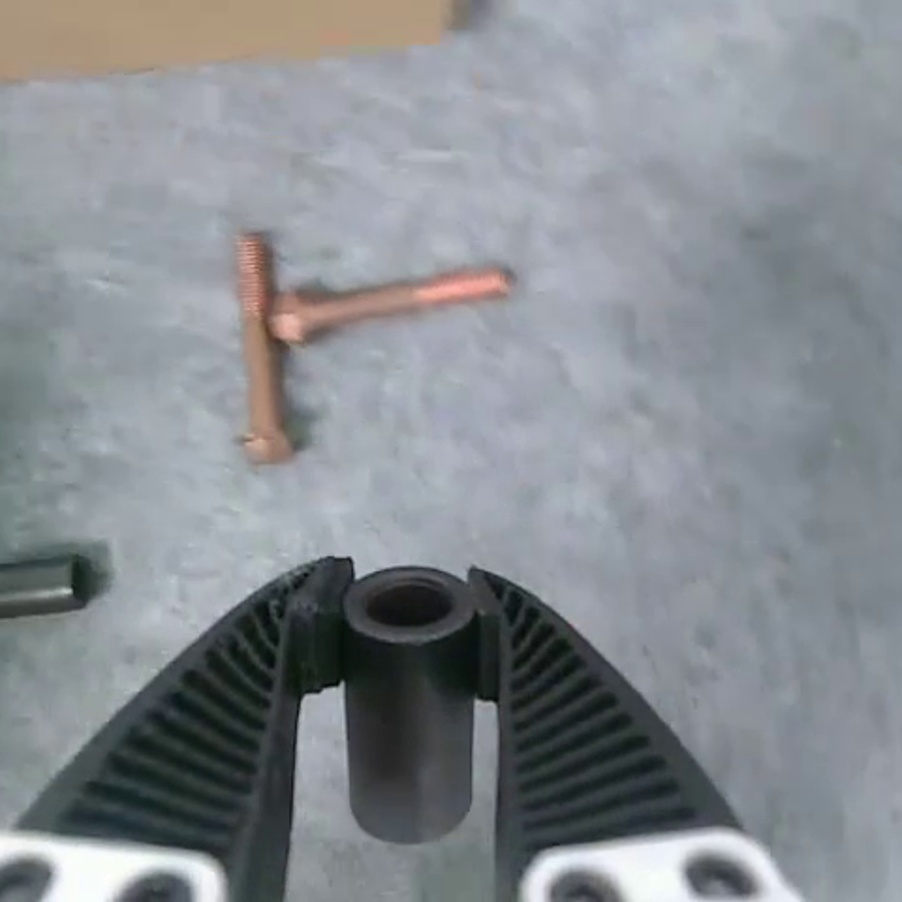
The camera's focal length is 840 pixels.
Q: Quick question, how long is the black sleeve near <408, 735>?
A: 4.2 centimeters.
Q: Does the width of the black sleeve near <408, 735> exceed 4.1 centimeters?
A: No.
